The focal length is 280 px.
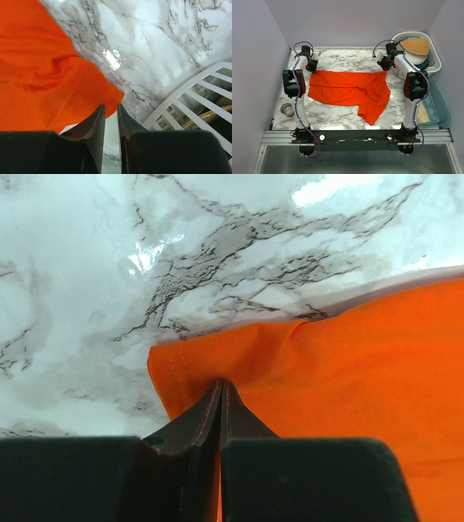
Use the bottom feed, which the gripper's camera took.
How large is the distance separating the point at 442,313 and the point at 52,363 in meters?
0.205

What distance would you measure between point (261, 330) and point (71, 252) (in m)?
0.094

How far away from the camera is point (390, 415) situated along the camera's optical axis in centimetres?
17.5

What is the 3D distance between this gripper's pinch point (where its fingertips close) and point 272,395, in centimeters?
3.1

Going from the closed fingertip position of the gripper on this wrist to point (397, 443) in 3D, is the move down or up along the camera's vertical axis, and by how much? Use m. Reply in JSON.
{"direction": "down", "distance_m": 0.042}

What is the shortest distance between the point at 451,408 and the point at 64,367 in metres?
0.230

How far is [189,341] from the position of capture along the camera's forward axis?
0.472 ft

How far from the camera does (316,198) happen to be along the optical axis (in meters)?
0.124

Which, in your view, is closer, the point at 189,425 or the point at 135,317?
the point at 189,425

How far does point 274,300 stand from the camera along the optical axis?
141mm

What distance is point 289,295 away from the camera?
5.55 inches

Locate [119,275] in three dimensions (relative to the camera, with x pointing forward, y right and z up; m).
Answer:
(0.131, -0.053, 0.035)

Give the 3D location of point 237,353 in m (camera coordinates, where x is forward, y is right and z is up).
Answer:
(0.146, 0.002, -0.001)

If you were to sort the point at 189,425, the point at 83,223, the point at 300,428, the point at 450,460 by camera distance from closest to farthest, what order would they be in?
the point at 189,425 < the point at 83,223 < the point at 300,428 < the point at 450,460

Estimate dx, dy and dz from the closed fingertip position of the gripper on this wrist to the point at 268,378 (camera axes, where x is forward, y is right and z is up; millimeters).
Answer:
(5, 25, 4)

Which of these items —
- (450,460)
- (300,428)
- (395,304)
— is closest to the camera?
(395,304)

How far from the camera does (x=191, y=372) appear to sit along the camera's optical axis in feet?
0.487

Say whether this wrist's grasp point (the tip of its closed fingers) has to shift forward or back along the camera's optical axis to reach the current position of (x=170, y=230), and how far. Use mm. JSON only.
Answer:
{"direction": "back", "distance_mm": 24}

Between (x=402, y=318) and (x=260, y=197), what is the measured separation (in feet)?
0.306

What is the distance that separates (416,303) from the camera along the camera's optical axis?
144 mm

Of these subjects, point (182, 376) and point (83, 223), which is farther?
point (182, 376)

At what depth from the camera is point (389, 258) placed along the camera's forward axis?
0.137m

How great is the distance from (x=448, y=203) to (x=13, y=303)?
207mm

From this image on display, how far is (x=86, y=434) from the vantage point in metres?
0.167

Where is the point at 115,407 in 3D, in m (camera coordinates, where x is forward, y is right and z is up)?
(0.161, -0.068, -0.032)

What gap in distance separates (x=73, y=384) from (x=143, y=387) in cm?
3.7

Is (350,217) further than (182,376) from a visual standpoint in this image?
No
